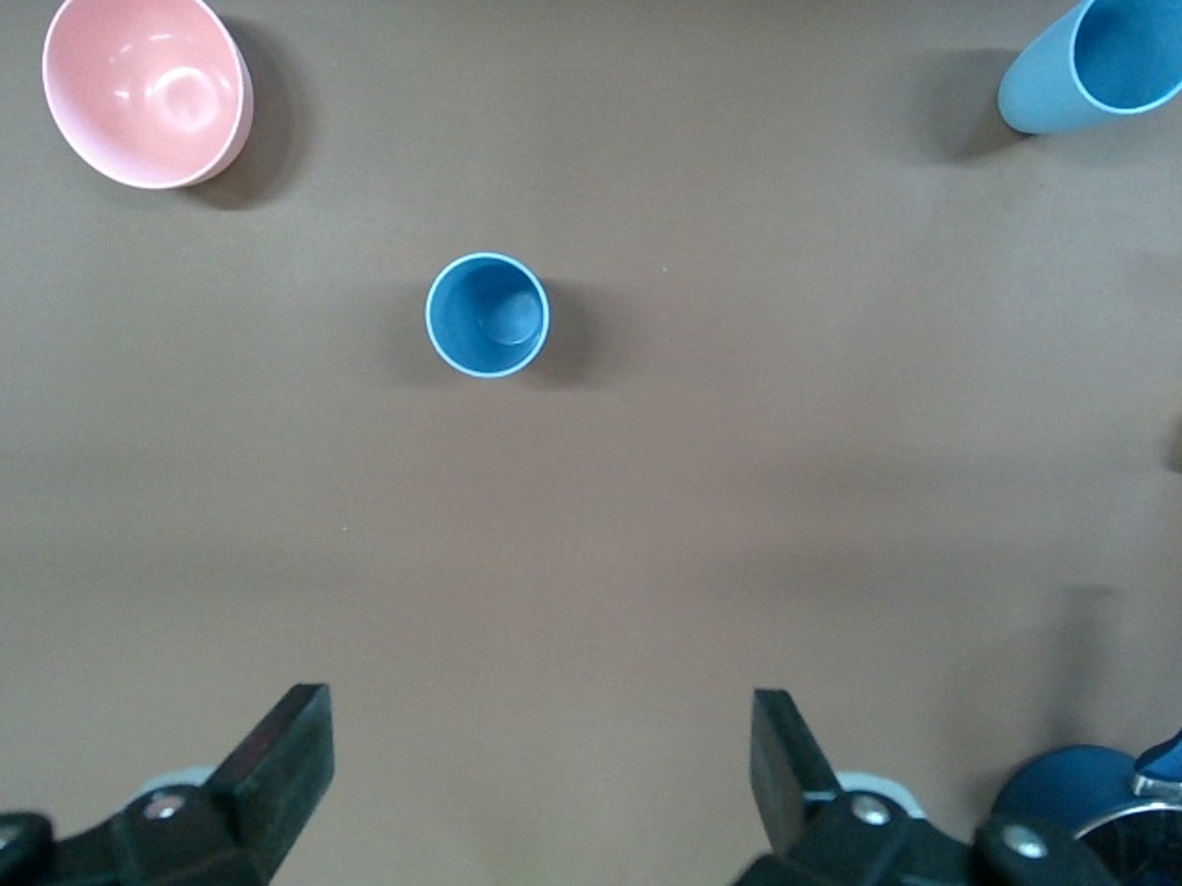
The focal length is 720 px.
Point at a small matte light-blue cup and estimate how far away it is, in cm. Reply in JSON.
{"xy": [486, 299], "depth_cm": 54.9}
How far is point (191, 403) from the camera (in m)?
0.579
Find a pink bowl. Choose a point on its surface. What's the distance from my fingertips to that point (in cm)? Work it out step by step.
Where the fingertips would meet: pixel (548, 706), depth ≈ 16.4 cm
Pink bowl: pixel (144, 78), depth ≈ 51.5 cm
Ahead = object depth - fingertip depth = 51.5 - 16.4 = 35.1 cm
Right of the fingertips ≈ -31.7 cm
Down from the fingertips ≈ -32.7 cm
Straight-line distance = √(ahead² + right² + down²) = √(35.1² + (-31.7)² + (-32.7)²) = 57.5 cm
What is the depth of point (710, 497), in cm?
58.8
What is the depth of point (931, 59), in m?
0.518
